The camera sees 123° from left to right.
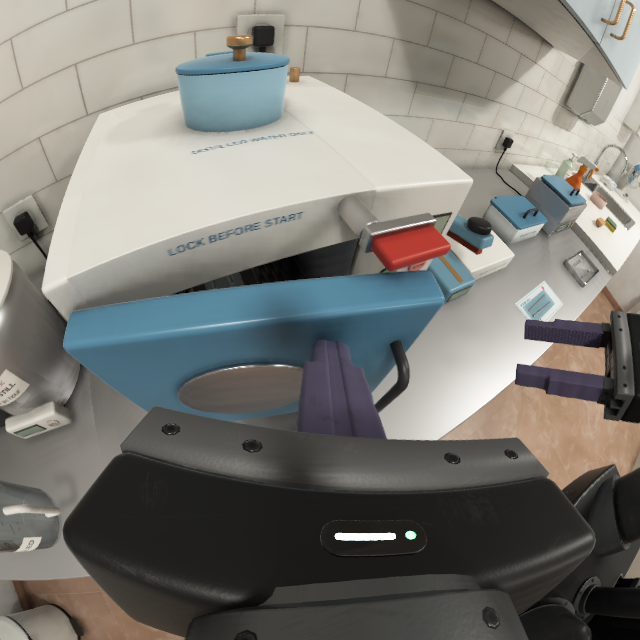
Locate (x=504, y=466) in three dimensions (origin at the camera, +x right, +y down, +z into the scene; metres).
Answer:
(0.049, 0.039, 0.062)

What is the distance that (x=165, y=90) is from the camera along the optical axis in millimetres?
349

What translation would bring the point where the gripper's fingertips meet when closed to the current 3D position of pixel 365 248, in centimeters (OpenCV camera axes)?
(2.4, -7.0, 0.0)

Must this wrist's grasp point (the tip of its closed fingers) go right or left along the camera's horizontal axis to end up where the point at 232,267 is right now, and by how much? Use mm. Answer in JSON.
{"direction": "left", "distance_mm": 66}

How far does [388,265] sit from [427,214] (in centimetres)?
5.9

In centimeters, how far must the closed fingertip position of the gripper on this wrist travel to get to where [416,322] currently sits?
6.6

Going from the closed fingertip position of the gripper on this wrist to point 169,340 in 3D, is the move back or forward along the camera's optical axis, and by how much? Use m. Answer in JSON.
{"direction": "back", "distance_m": 0.034}

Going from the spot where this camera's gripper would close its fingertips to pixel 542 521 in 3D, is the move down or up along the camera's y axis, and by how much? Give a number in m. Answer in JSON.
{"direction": "down", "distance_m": 0.020}

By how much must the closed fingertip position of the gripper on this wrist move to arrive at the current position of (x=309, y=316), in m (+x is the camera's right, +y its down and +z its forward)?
(-0.011, -0.026, -0.021)

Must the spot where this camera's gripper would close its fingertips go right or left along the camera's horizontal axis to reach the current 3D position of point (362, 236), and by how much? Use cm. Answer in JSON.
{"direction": "right", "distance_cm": 2.2}

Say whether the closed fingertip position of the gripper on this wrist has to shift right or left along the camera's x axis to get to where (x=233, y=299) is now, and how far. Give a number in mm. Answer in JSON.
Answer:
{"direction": "left", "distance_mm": 53}

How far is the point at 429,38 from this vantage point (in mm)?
423

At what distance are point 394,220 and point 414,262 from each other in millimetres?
31

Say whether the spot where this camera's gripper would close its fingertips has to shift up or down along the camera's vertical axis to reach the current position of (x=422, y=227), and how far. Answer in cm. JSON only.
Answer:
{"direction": "up", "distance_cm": 8.8}

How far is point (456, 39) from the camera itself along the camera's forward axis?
43.2cm

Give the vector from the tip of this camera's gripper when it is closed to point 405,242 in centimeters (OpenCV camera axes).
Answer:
(4.9, -7.3, -0.6)

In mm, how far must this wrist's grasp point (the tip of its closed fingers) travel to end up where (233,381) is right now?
75

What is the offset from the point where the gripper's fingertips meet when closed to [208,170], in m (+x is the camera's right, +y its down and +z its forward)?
(-0.089, -0.136, 0.009)

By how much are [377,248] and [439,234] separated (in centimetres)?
5.1

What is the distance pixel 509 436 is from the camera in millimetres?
1262
